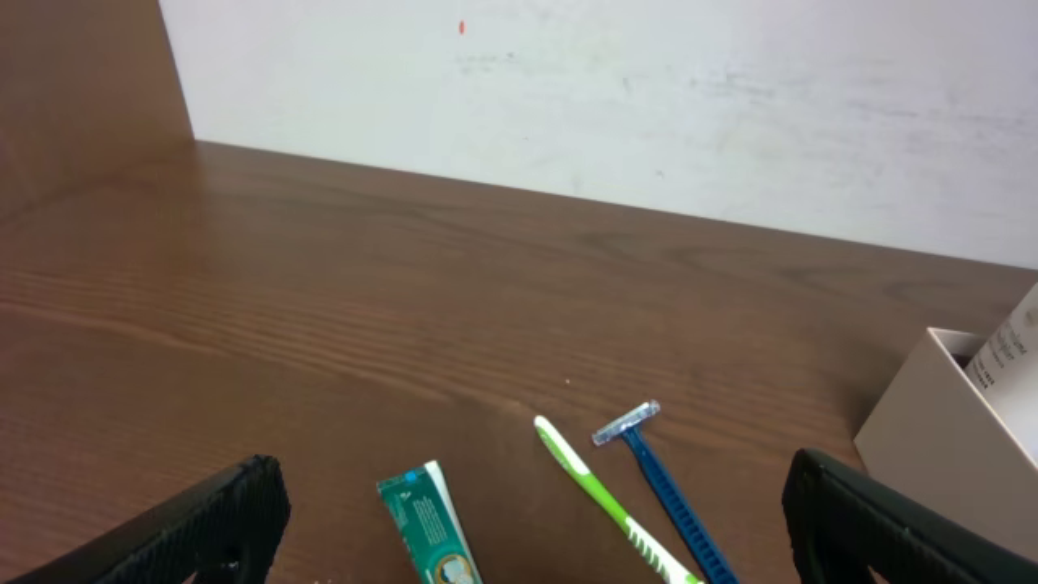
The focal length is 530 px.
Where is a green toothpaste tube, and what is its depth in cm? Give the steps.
Pixel: (416, 495)
Edge pixels: (405, 542), (457, 521)
Apparent size = √((457 − 405)² + (542 − 521)²) = 56 px
True size ≈ 2.6 cm
Depth = focal length × true size / apparent size = 530 × 2.6 / 56 = 24.6 cm
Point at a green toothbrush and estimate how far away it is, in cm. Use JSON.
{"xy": [660, 560], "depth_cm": 24.5}
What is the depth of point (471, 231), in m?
0.53
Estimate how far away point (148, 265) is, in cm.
43.3
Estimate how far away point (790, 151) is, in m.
0.54
